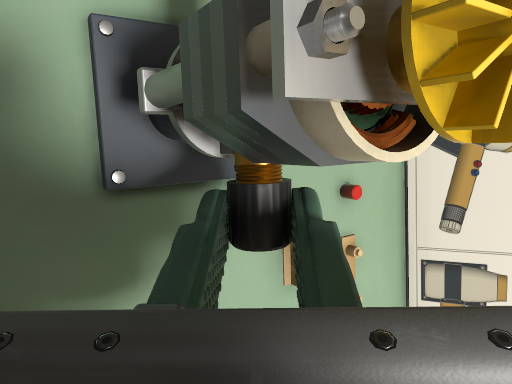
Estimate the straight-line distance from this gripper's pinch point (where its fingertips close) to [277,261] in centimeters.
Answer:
12.3

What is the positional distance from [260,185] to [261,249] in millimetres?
25

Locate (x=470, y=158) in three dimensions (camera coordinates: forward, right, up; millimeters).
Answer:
(322, 184, 29)

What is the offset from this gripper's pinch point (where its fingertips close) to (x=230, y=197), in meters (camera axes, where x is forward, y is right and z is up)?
(-0.012, -0.012, 0.005)

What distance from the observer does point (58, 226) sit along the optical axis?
195 millimetres

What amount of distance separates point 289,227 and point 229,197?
0.090ft

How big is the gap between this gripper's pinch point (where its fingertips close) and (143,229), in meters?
0.090

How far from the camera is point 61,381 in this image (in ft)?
0.205

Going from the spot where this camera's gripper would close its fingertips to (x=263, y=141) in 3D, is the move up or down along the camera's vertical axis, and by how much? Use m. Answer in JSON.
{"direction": "up", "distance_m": 0.021}

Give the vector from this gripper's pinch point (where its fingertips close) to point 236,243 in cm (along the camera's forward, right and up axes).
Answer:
(-1.1, -1.0, -1.4)

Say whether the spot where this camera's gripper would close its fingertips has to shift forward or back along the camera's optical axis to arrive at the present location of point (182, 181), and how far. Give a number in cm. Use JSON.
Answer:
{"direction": "forward", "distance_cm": 5.9}

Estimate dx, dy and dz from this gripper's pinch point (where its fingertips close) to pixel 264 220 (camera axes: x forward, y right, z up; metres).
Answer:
(-0.017, 0.001, -0.004)

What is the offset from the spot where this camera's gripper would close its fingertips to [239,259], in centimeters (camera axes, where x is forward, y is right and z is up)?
(9.6, -1.3, -3.9)

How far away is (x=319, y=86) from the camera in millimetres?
77

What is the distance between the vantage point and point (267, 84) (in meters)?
0.092

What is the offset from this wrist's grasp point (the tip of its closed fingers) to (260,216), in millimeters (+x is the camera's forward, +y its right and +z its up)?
(-18, 0, -2)

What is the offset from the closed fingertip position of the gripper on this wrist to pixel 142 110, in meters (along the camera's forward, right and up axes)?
(-0.014, -0.047, 0.040)

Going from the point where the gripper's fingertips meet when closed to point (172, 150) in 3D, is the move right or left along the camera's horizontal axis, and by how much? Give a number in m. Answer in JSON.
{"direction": "left", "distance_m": 0.050}

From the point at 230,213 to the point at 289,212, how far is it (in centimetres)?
2.4

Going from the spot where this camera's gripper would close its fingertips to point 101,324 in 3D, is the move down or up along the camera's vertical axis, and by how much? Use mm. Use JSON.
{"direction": "down", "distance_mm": 19}
